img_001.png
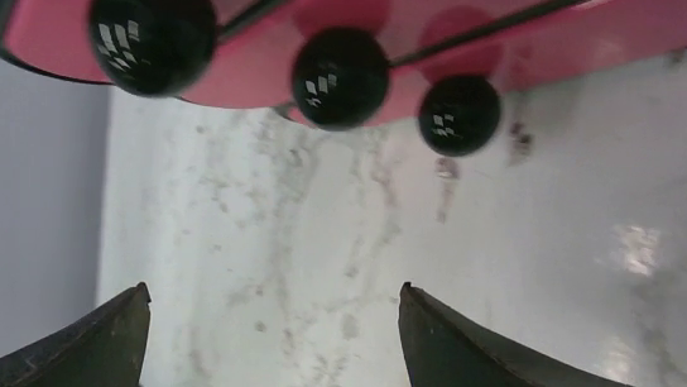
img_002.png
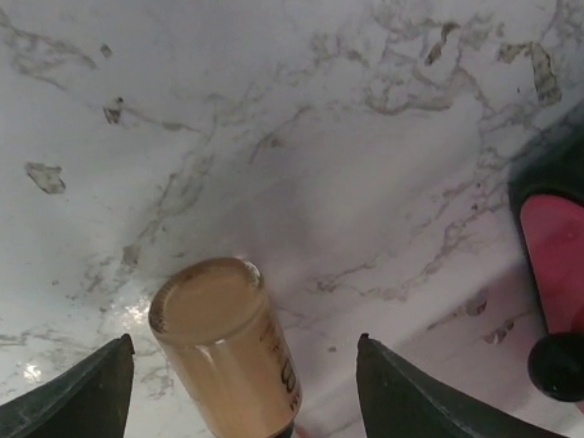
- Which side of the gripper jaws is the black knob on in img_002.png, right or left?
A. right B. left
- A.
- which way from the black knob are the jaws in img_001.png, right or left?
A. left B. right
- B.
